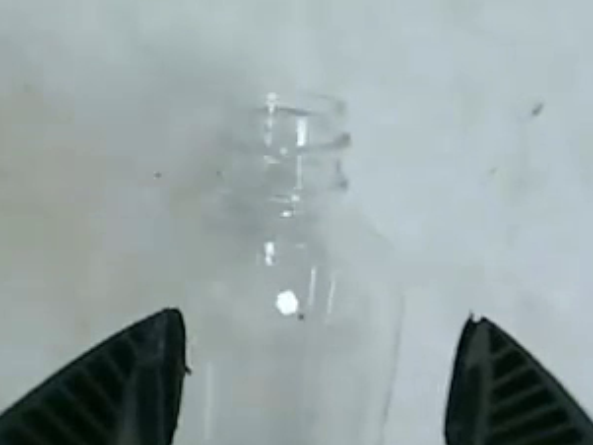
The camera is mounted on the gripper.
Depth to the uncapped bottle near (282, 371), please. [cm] 17.1
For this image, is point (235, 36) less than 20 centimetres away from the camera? yes
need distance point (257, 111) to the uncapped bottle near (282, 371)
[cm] 5.1
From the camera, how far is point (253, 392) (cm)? 17.3
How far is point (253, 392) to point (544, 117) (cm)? 7.4
